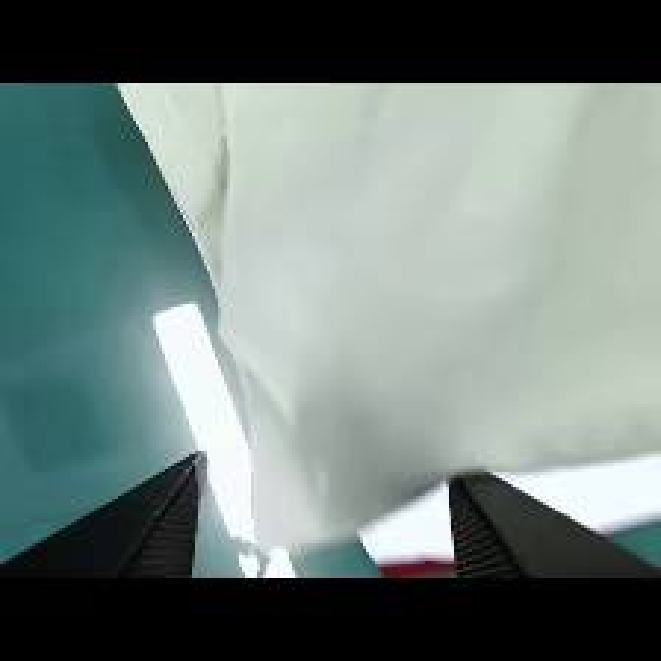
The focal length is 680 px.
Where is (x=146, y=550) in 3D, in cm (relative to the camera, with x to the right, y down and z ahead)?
(-2.7, 3.5, 12.9)

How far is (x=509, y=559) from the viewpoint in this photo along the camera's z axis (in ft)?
0.40

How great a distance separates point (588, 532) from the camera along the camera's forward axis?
0.387 feet

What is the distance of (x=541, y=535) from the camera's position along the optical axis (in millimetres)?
117

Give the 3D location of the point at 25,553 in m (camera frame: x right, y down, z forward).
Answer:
(-0.045, 0.032, 0.116)

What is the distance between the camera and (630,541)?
348 millimetres

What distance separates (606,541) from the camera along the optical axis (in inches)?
4.49

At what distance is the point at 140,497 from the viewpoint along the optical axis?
13.9 centimetres

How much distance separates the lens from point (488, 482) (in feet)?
0.47

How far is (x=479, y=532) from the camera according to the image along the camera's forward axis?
0.14 m

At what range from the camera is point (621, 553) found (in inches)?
4.34
